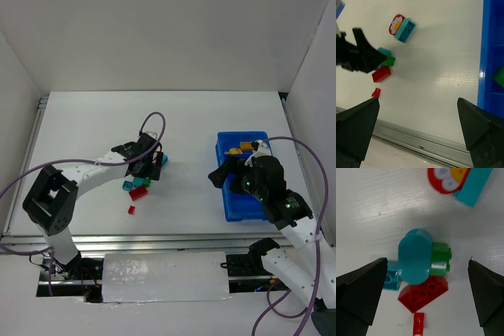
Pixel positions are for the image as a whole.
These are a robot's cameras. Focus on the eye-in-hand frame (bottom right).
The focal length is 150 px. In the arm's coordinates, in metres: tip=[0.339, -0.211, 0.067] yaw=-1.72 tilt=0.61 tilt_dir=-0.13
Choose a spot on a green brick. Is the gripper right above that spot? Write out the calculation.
Green brick: pixel (441, 259)
Spot straight below the gripper: (427, 255)
Offset right in the picture ≈ 0.016 m
Offset up in the picture ≈ -0.005 m
Picture right, in the arm's axes = (cos(yaw), sin(yaw)) = (cos(-1.72), sin(-1.72)) = (-0.149, -0.989)
Picture up, in the arm's axes = (-sin(yaw), cos(yaw)) = (0.989, -0.149)
Move = offset right × picture right + offset up × picture up = 0.016 × (-0.149, -0.989) + (-0.005) × (0.989, -0.149) = (-0.007, -0.015) m
Goal = tip + move = (0.339, -0.211) + (-0.007, -0.015) = (0.332, -0.226) m
Distance to move = √((-0.007)² + (-0.015)²) = 0.017 m
Lined up (within 0.02 m)? 0.017 < 0.02, so yes
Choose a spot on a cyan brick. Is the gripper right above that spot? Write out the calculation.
Cyan brick: pixel (476, 180)
Spot straight below the gripper: (427, 255)
Offset right in the picture ≈ 0.048 m
Offset up in the picture ≈ 0.079 m
Picture right, in the arm's axes = (cos(yaw), sin(yaw)) = (cos(-1.72), sin(-1.72)) = (-0.149, -0.989)
Picture up, in the arm's axes = (-sin(yaw), cos(yaw)) = (0.989, -0.149)
Move = offset right × picture right + offset up × picture up = 0.048 × (-0.149, -0.989) + 0.079 × (0.989, -0.149) = (0.071, -0.059) m
Goal = tip + move = (0.339, -0.211) + (0.071, -0.059) = (0.410, -0.270) m
Distance to move = √(0.071² + (-0.059)²) = 0.092 m
Lined up (within 0.02 m)? 0.092 ≥ 0.02, so no
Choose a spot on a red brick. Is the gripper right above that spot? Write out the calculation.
Red brick: pixel (424, 293)
Spot straight below the gripper: (427, 255)
Offset right in the picture ≈ -0.005 m
Offset up in the picture ≈ -0.058 m
Picture right, in the arm's axes = (cos(yaw), sin(yaw)) = (cos(-1.72), sin(-1.72)) = (-0.149, -0.989)
Picture up, in the arm's axes = (-sin(yaw), cos(yaw)) = (0.989, -0.149)
Move = offset right × picture right + offset up × picture up = -0.005 × (-0.149, -0.989) + (-0.058) × (0.989, -0.149) = (-0.057, 0.014) m
Goal = tip + move = (0.339, -0.211) + (-0.057, 0.014) = (0.282, -0.197) m
Distance to move = √((-0.057)² + 0.014²) = 0.059 m
Lined up (within 0.02 m)? 0.059 ≥ 0.02, so no
